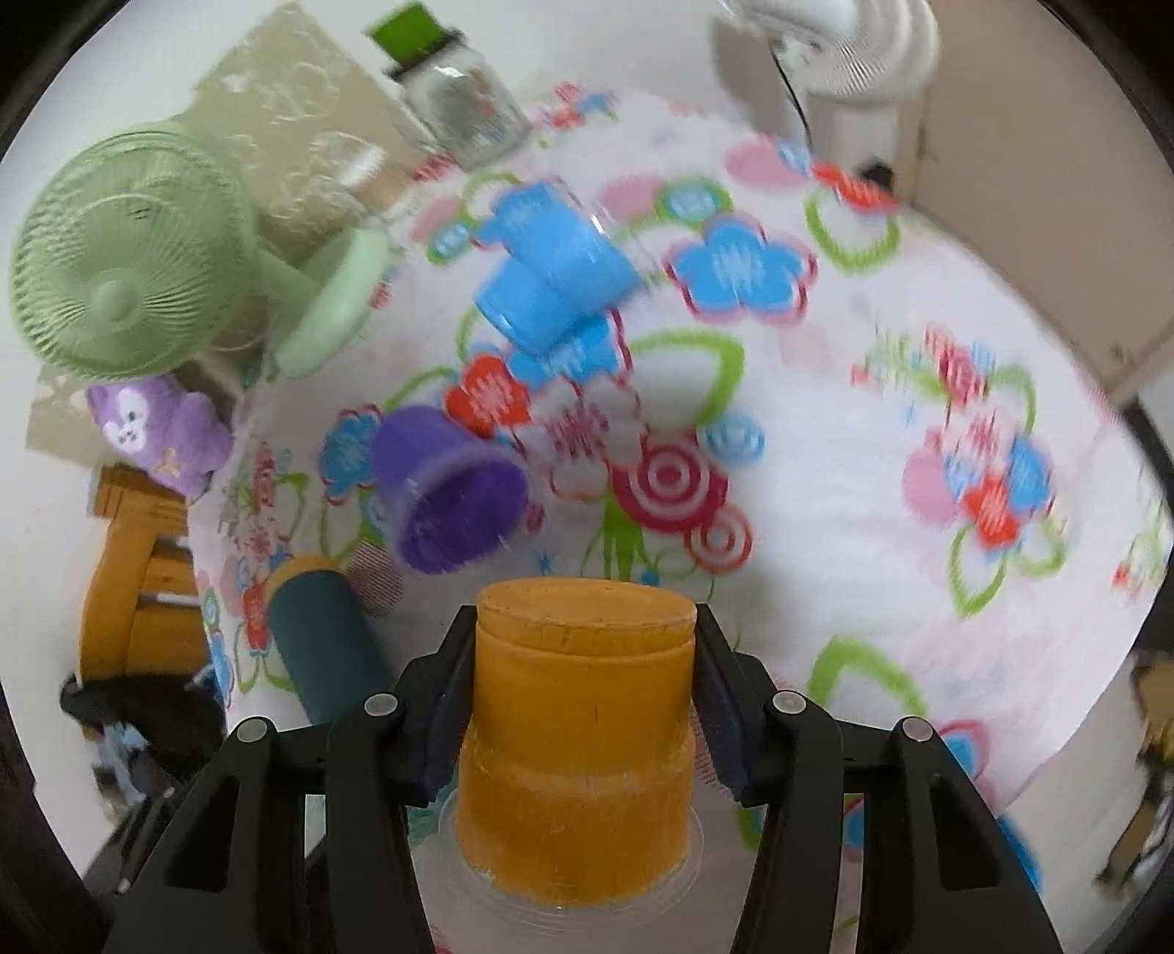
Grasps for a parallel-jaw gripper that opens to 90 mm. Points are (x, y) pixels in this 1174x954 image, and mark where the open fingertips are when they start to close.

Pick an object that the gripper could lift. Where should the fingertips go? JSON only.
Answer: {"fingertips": [[483, 334], [621, 240]]}

